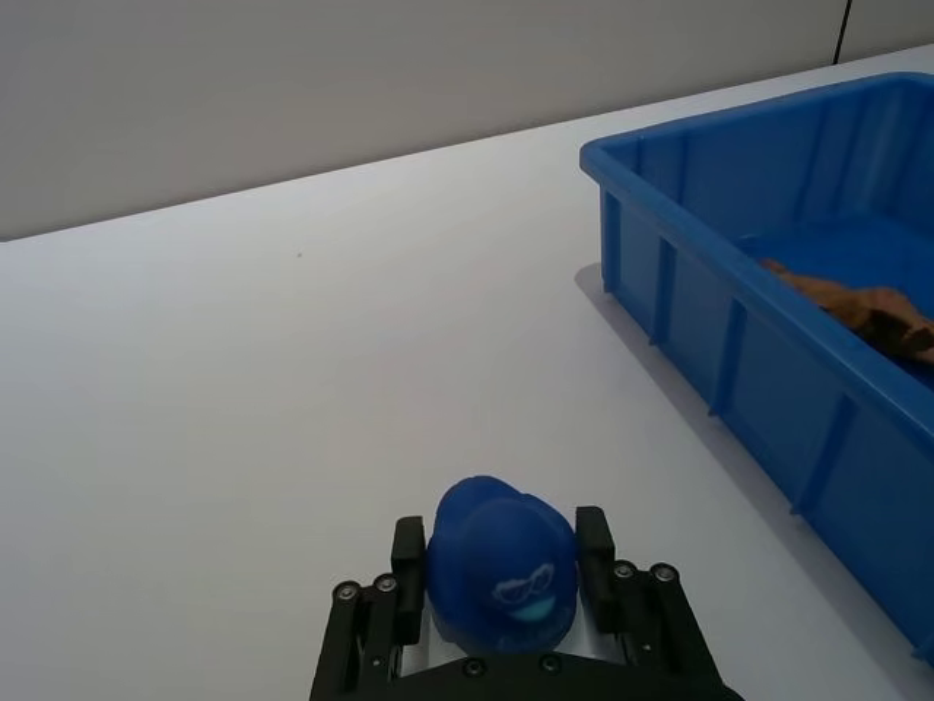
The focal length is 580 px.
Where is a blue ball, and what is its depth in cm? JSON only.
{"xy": [499, 564], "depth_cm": 14.3}
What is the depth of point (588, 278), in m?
0.297
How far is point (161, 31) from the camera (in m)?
0.379
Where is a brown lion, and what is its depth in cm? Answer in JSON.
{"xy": [861, 307], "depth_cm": 20.8}
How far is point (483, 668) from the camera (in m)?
0.114
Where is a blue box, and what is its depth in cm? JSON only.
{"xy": [686, 139], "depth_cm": 25.5}
